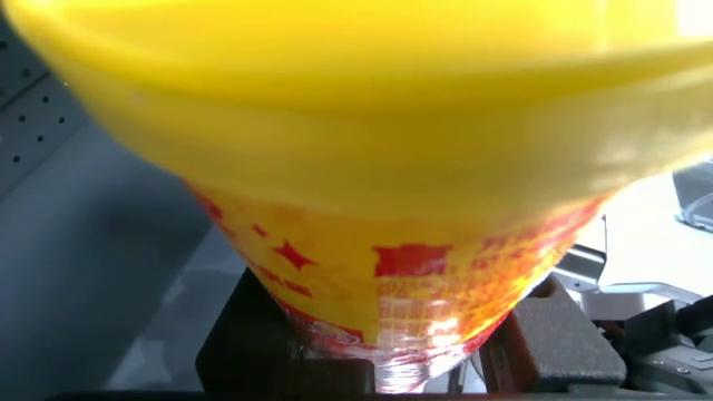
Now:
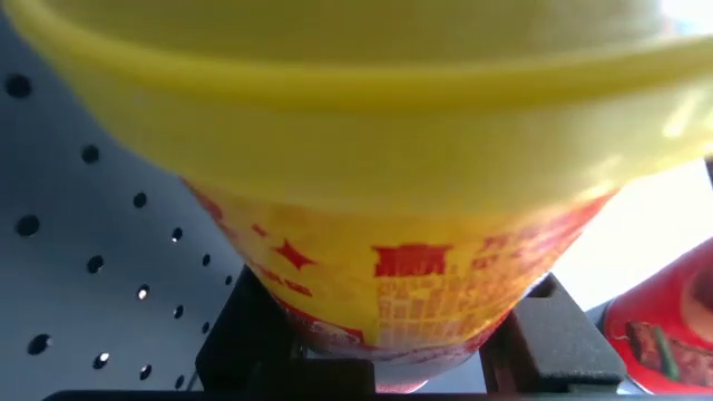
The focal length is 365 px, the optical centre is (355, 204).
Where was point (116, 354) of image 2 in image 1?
out of view
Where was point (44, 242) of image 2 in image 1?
out of view
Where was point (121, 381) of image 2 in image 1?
out of view
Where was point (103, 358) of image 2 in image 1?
out of view
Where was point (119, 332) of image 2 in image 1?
out of view
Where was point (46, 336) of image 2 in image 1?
out of view
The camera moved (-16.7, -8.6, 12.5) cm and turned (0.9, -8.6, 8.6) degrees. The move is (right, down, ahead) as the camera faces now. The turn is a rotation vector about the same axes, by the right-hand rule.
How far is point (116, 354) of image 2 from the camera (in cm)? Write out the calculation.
Match in image 1: out of view, so can't triangulate
Depth by eye ~ 12.1 cm
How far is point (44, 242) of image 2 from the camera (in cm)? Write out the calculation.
Match in image 1: out of view, so can't triangulate
Depth by eye ~ 9.2 cm
